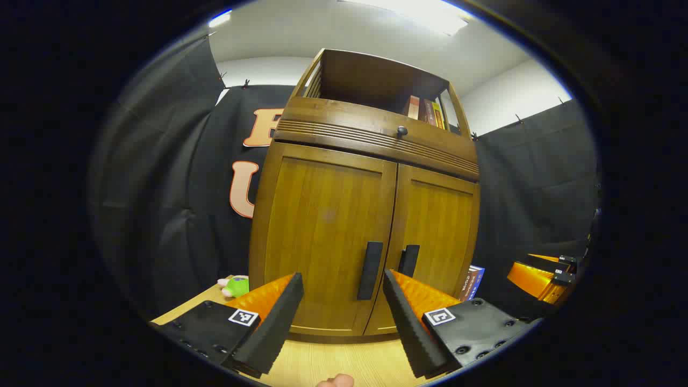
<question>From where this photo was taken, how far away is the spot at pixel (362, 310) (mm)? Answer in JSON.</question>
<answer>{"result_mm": 312}</answer>
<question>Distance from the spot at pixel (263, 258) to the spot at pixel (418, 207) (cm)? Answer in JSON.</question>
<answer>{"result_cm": 34.3}</answer>
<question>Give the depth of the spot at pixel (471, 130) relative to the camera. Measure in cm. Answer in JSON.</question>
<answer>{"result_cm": 113.8}</answer>
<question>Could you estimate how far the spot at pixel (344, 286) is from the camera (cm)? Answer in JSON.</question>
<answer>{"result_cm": 31.1}</answer>
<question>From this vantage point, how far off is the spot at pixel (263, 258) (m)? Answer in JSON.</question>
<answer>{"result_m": 0.286}</answer>
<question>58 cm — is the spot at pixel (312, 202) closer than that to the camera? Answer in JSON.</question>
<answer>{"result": true}</answer>
